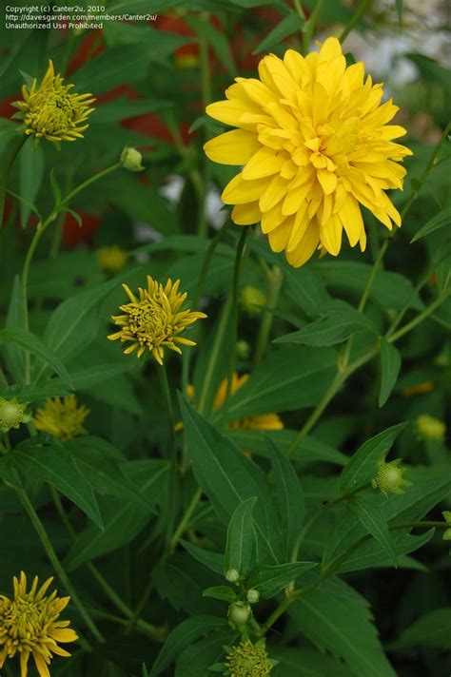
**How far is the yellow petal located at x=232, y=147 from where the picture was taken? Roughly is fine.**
I'd estimate 51 cm.

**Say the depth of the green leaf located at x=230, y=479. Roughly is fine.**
55 cm.

